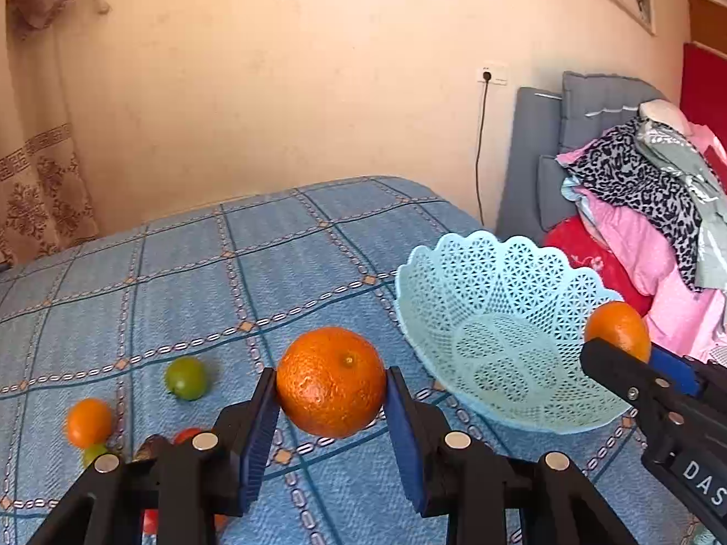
Operator: What's the minimum gripper opening that fits around the smooth orange @ (x=329, y=374)?
Robot: About 3.6cm, judging by the image.
Operator: How much distance separates the camera from the green fruit @ (x=186, y=374)?
Robot: Depth: 22.9cm.
Operator: Not the pixel distance, the real one: how far is the smooth orange @ (x=329, y=374) from the basket @ (x=492, y=315)?
Robot: About 24.1cm, straight-line.
Operator: closer to camera: the basket @ (x=492, y=315) or the smooth orange @ (x=329, y=374)?
Robot: It's the smooth orange.
